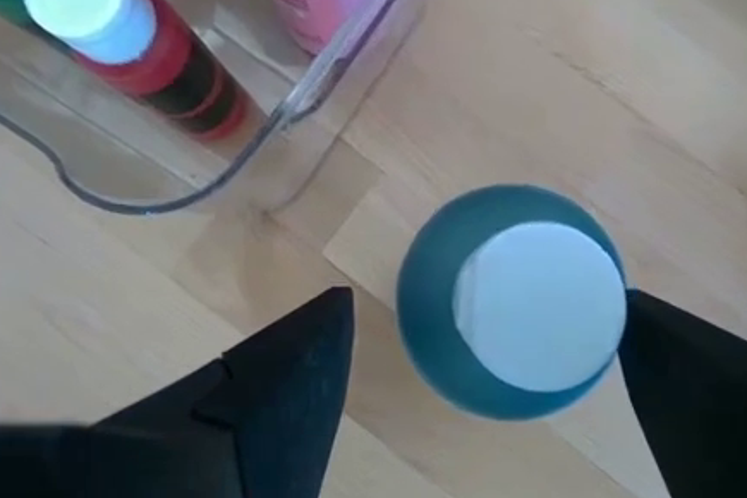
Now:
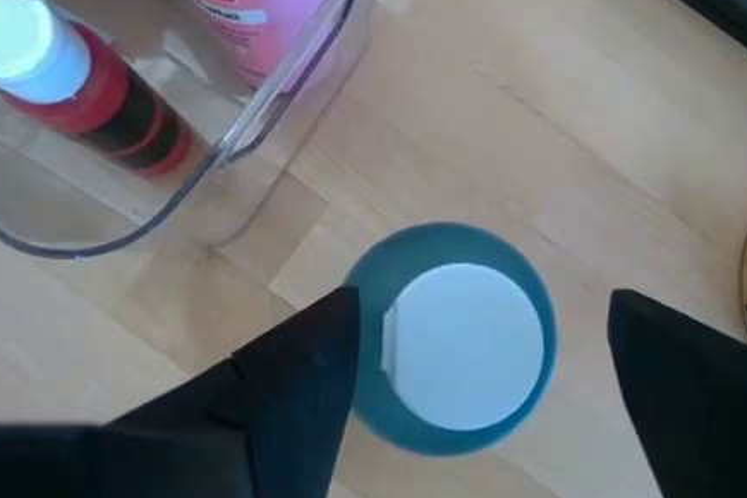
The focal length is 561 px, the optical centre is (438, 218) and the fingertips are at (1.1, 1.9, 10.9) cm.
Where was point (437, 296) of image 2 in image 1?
[517, 256]
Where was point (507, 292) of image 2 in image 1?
[587, 252]
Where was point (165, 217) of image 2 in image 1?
[229, 178]
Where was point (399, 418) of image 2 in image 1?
[473, 376]
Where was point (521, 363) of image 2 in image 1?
[599, 324]
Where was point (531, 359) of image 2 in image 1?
[610, 323]
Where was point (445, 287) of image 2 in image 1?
[524, 247]
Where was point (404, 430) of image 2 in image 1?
[476, 389]
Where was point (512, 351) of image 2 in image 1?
[590, 312]
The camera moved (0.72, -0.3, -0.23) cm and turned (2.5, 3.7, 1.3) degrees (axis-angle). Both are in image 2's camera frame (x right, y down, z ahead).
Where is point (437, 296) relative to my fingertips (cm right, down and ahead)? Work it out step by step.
In image 1: (517, 256)
Lens distortion: small
Corrected for the turn = (517, 256) rotated by (-2.5, -3.7, -1.3) degrees = (482, 279)
Shift in x = 482 − 437 = 45 px
Pixels from centre = 482 − 438 = 44 px
Depth = (focal length × move right − pixels from centre × move ahead) / shift = (561 × 0.72 − 44 × (-0.23)) / 45 = (403.92 − (-10.12)) / 45 = 414.04 / 45 = 9.2 cm
Right of the camera = (x − centre x) × depth / focal length = (437 − 438) × 9.2 / 561 = 0.0 cm
Down from the camera = (y − centre y) × depth / focal length = (296 − 218) × 9.2 / 561 = 1.3 cm
From the fingertips = (right, down, depth) − fingertips = (0.0, 1.3, 9.2) − (1.1, 1.9, 10.9) = (-1.1, -0.6, -1.7) cm
Between the fingers? maybe
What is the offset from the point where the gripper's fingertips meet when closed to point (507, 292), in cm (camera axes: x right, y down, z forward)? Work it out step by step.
In image 1: (587, 252)
Lens distortion: small
Corrected for the turn = (587, 252) rotated by (-2.5, -3.7, -1.3) degrees = (550, 273)
Shift in x = 550 − 507 = 43 px
Pixels from centre = 550 − 438 = 112 px
Depth = (focal length × move right − pixels from centre × move ahead) / shift = (561 × 0.72 − 112 × (-0.23)) / 43 = (403.92 − (-25.76)) / 43 = 429.68 / 43 = 10.0 cm
Right of the camera = (x − centre x) × depth / focal length = (507 − 438) × 10.0 / 561 = 1.2 cm
Down from the camera = (y − centre y) × depth / focal length = (292 − 218) × 10.0 / 561 = 1.3 cm
From the fingertips = (right, down, depth) − fingertips = (1.2, 1.3, 10.0) − (1.1, 1.9, 10.9) = (0.1, -0.6, -0.9) cm
Between the fingers? yes
